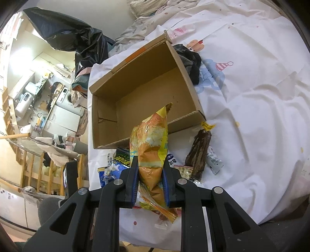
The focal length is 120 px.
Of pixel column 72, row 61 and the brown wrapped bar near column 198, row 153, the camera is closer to the brown wrapped bar near column 198, row 153.
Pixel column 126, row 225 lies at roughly twenty-three centimetres from the camera.
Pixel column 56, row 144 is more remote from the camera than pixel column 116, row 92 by one hundred forty-two centimetres.
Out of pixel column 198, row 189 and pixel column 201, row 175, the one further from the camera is pixel column 201, row 175.
